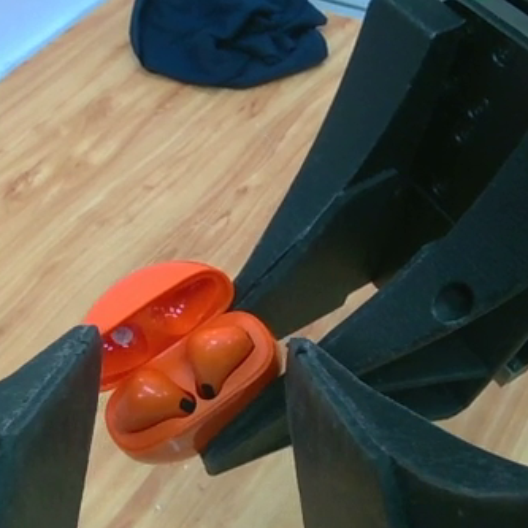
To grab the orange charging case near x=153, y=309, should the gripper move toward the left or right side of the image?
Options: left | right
left
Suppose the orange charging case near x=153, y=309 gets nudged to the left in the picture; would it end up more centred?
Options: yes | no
no
